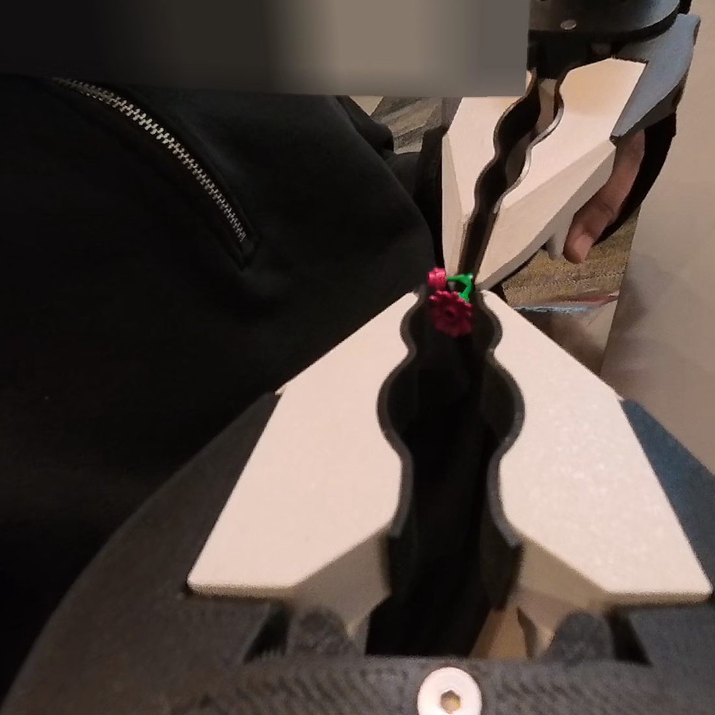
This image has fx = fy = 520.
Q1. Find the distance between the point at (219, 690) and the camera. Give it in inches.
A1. 2.2 inches or so.

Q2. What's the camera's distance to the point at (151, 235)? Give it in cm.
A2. Somewhere near 23.2 centimetres.

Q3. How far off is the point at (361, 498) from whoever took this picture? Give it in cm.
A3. I'd estimate 7.7 centimetres.

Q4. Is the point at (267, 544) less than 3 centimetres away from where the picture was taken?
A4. no

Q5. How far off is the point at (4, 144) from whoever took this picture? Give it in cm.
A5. I'd say 20.7 centimetres.

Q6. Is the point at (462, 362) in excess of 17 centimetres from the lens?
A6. yes

